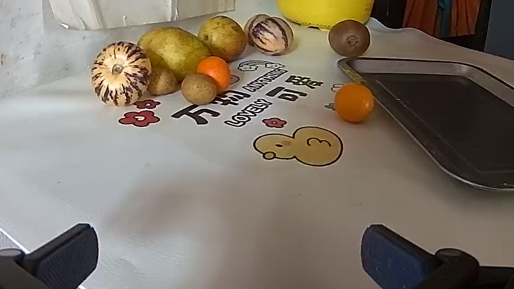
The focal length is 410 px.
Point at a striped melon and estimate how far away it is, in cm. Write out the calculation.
Location: (121, 69)
Opposite edges: (120, 42), (120, 106)
Size in pixels = 106 - 42 = 64 px
Actual size ≈ 5.0 cm
Distance = focal length · actual size / size in pixels = 410 · 5.0 / 64 = 32.0 cm
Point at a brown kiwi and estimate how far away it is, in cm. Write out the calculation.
Location: (351, 39)
Opposite edges: (328, 38), (370, 38)
Size in pixels = 370 - 328 = 42 px
Actual size ≈ 5.4 cm
Distance = focal length · actual size / size in pixels = 410 · 5.4 / 42 = 52.7 cm
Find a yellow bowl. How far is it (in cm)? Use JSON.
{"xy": [316, 1], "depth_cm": 62.4}
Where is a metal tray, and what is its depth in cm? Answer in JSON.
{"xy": [477, 127], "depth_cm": 32.8}
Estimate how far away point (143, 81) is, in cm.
32.1
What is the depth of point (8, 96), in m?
0.335
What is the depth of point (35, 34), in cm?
35.5
